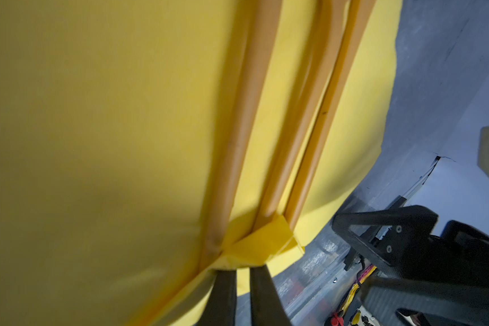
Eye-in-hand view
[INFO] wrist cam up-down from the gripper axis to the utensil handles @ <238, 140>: 2.5 inches up
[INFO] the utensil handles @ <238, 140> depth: 2.4 inches
